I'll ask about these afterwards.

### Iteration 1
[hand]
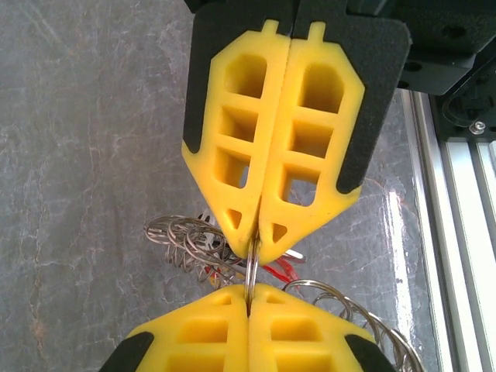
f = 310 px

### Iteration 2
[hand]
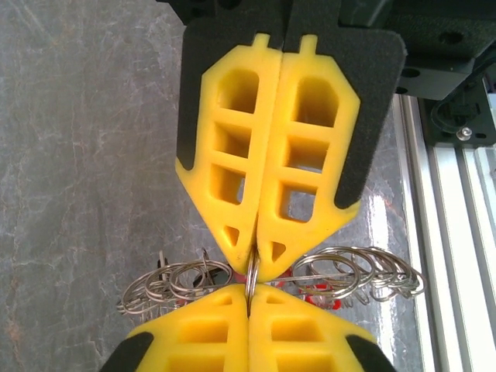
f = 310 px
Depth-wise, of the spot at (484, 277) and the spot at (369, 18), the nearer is the spot at (369, 18).
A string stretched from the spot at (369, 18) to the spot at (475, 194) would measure 31.7 centimeters.
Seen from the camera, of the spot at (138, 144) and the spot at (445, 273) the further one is the spot at (138, 144).
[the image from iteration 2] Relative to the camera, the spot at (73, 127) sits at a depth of 35.9 centimeters.
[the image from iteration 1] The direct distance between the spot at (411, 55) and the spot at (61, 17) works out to 54.5 centimeters.
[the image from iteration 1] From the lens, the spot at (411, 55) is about 10.2 centimeters away.
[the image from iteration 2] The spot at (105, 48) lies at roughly 40.6 centimeters from the camera.
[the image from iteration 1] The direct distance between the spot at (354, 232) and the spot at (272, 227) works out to 23.2 centimeters.
